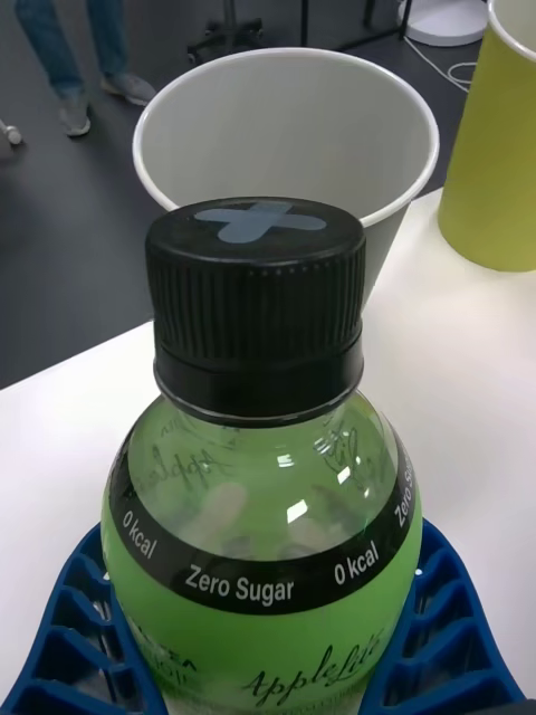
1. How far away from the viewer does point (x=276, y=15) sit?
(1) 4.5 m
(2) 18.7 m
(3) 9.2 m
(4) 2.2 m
4
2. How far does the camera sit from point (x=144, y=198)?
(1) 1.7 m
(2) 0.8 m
1
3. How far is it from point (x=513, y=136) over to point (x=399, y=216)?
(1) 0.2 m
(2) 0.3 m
1
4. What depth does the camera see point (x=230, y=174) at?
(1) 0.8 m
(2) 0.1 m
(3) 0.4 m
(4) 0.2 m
3
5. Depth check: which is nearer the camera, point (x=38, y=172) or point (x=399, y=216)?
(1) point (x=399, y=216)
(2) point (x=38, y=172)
1
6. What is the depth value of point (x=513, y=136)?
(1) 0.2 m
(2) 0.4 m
2
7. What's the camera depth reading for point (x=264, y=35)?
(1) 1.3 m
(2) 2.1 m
2
